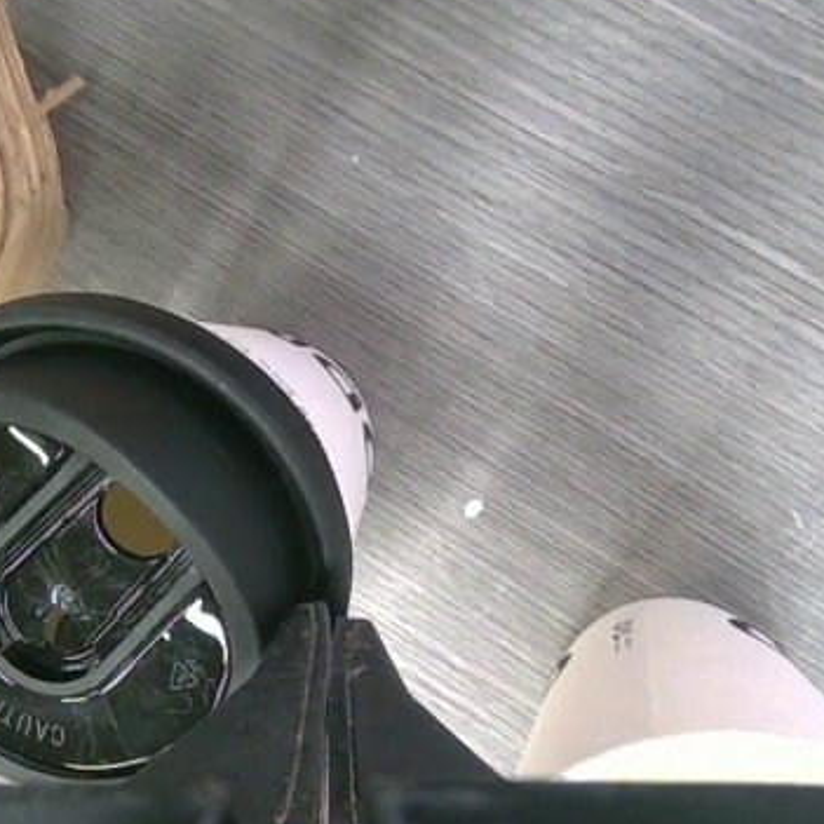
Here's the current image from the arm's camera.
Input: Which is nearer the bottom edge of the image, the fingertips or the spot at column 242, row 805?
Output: The spot at column 242, row 805.
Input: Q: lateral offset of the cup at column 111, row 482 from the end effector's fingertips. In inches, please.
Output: 1.3 inches left.
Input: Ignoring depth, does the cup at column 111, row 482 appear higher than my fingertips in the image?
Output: Yes.
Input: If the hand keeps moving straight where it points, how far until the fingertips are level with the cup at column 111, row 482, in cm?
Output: About 1.3 centimeters.
